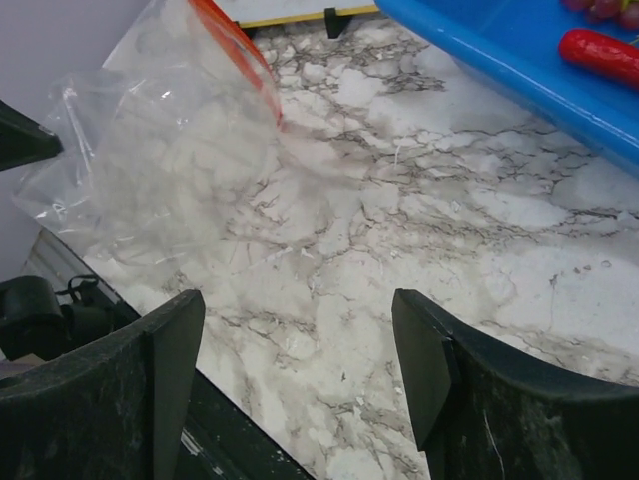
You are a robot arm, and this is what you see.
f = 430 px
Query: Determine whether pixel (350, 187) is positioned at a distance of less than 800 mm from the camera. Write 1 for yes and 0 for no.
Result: 1
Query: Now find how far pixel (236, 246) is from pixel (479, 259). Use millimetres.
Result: About 272 mm
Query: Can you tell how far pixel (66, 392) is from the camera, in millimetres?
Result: About 66 mm
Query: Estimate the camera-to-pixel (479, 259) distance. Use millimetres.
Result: About 357 mm
